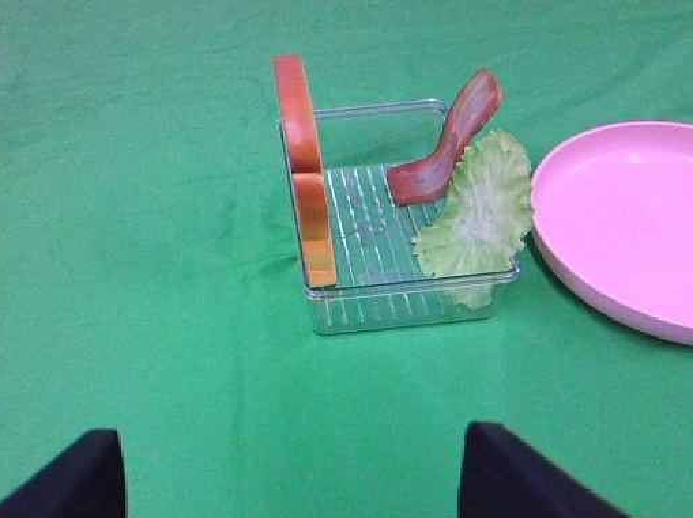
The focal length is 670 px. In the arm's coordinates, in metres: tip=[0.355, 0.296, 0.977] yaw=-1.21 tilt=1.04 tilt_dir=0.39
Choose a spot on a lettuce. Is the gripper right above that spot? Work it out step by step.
Lettuce: pixel (486, 218)
Where the gripper would land: below the image
Error right in the image ≈ 0.126 m
Error up in the image ≈ 0.268 m
Image right, in the arm's axes = (cos(yaw), sin(yaw)) = (cos(-1.21), sin(-1.21)) = (0.353, -0.936)
Image up, in the arm's axes = (-sin(yaw), cos(yaw)) = (0.936, 0.353)
Move = error right × image right + error up × image up = 0.126 × (0.353, -0.936) + 0.268 × (0.936, 0.353) = (0.295, -0.023) m
New position = tip + move = (0.355, 0.296) + (0.295, -0.023) = (0.650, 0.273) m
Length of the move = √(0.295² + (-0.023)²) = 0.296 m
Lined up (within 0.02 m)? 0.296 ≥ 0.02, so no
